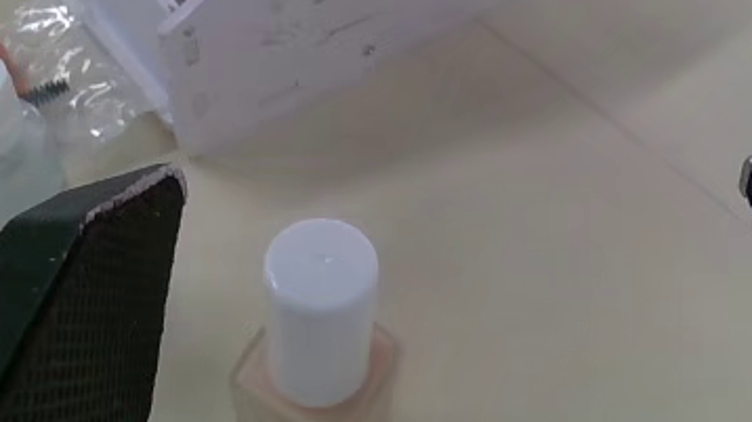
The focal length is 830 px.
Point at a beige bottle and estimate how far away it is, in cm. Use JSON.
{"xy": [311, 383], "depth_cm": 18.5}
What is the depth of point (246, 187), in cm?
30.9
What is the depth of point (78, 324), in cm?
6.8
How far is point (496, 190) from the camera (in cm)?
31.7
